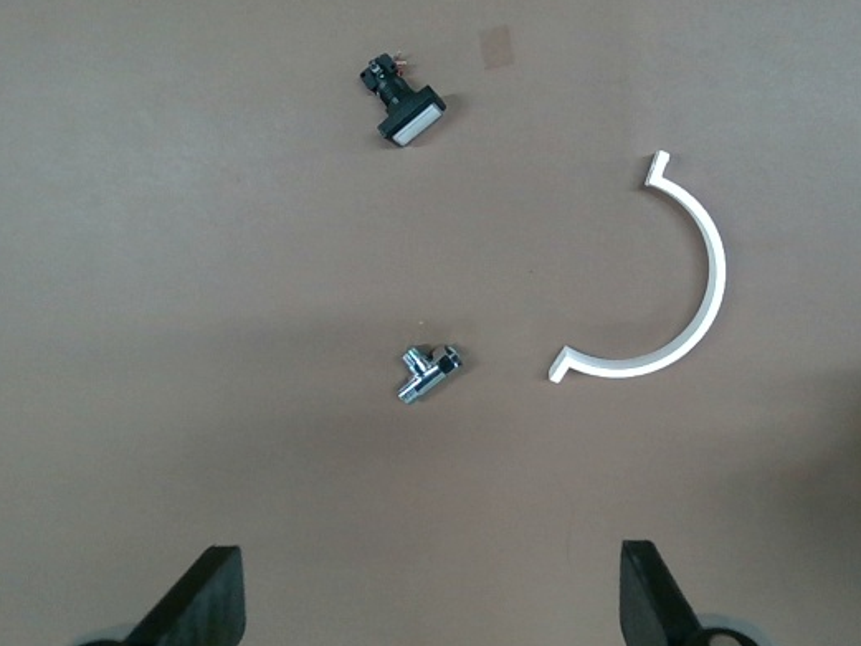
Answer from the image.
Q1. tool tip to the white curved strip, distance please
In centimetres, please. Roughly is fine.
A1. 35 centimeters.

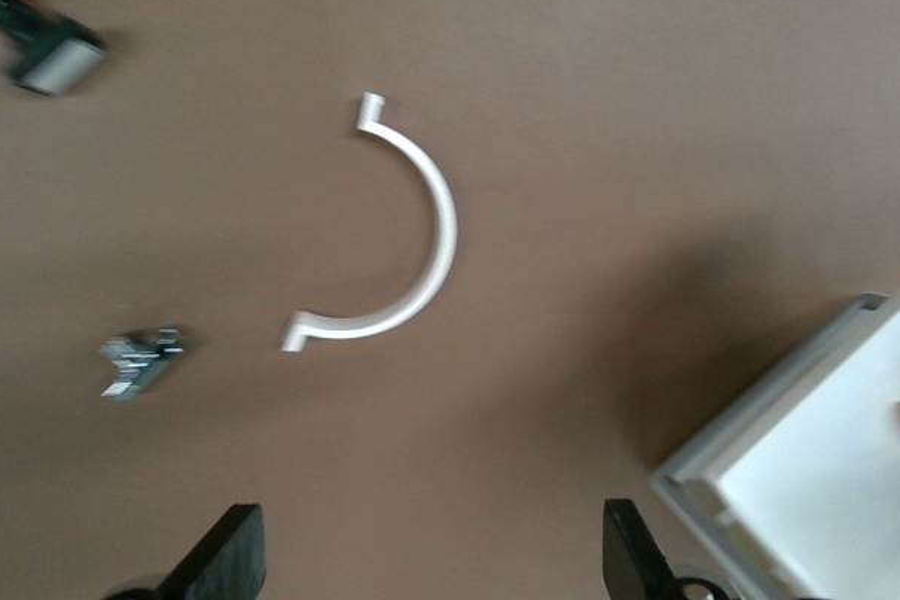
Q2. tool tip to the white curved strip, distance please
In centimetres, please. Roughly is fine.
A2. 29 centimeters.

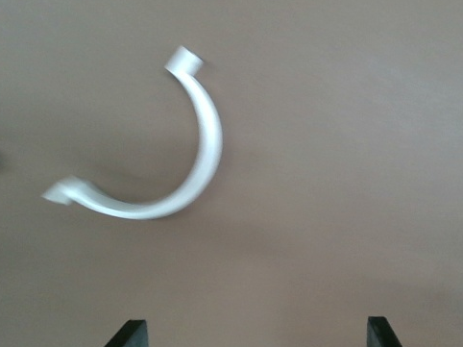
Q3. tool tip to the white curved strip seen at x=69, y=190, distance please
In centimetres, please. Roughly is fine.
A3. 28 centimeters.

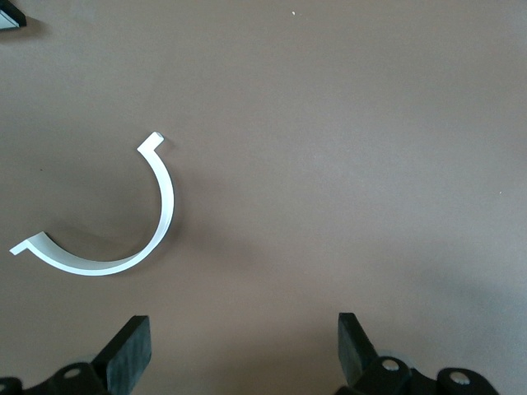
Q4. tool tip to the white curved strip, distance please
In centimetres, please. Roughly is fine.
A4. 28 centimeters.

